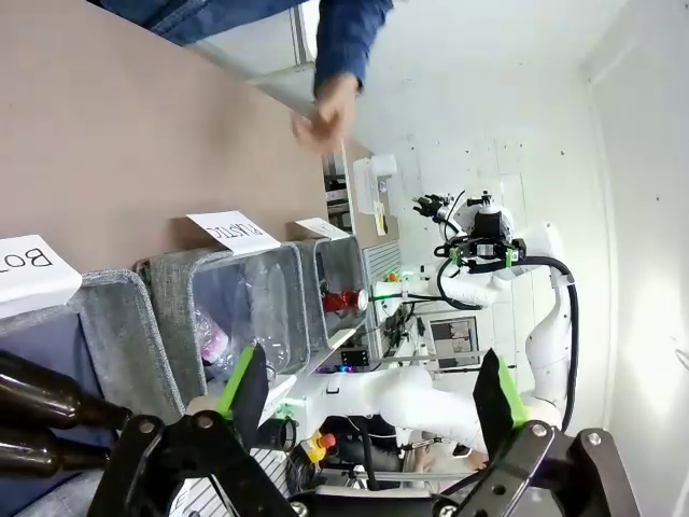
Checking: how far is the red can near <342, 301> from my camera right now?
0.89 m.

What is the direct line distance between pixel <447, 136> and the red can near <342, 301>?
About 2.84 m apart.

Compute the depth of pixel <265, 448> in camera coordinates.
The depth is 0.85 m.

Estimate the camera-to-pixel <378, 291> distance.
It's 2.12 m away.

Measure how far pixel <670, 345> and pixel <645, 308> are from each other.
Approximately 0.42 m.

